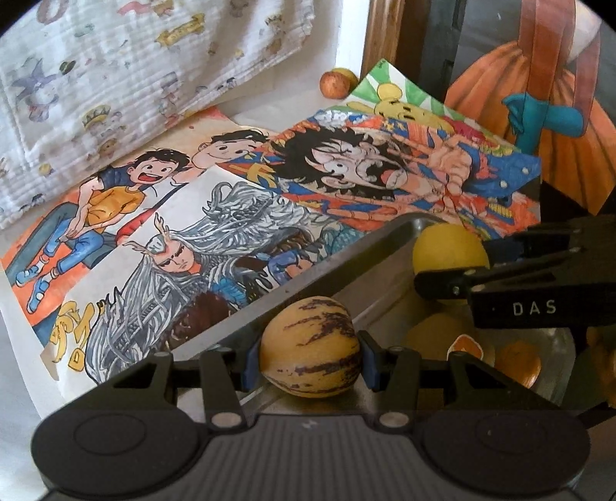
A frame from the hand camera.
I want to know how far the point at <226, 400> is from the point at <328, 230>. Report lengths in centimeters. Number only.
19.2
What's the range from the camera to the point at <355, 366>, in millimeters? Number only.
128
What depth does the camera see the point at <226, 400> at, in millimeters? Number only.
68
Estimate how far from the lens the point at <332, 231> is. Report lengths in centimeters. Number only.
24.5
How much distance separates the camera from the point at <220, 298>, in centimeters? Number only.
18.8
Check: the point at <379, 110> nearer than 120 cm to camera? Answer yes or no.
Yes
